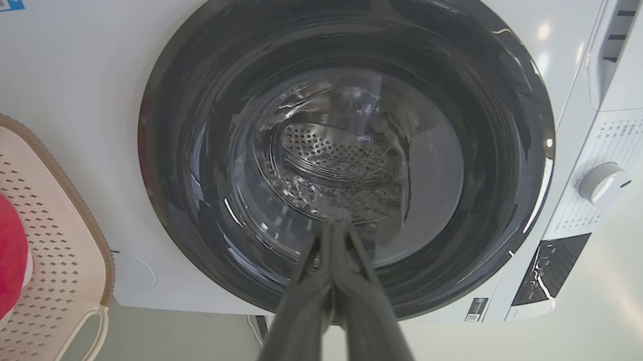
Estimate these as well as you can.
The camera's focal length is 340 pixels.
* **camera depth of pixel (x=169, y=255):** 551 mm.
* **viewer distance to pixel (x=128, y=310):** 727 mm.
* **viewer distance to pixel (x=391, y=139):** 414 mm.
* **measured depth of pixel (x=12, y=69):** 395 mm.
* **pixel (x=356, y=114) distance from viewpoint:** 401 mm.
